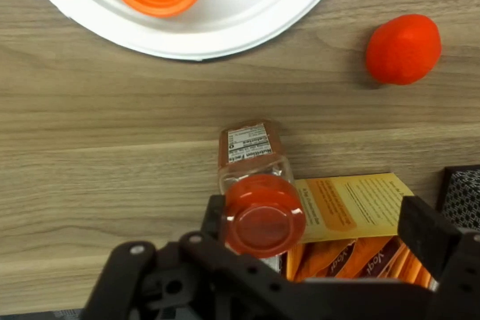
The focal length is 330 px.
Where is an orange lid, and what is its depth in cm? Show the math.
Position in the image: (266, 222)
Edge pixels: (265, 174), (266, 257)
Apparent size = sqrt((266 - 265)^2 + (257 - 174)^2) = 83 px
True size: about 4.3 cm
Depth = focal length * true size / apparent size = 330 * 4.3 / 83 = 17.1 cm
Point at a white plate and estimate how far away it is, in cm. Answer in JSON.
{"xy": [222, 27], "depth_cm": 20.7}
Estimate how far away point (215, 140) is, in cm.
25.7
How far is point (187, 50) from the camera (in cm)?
20.8
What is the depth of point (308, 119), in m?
0.255
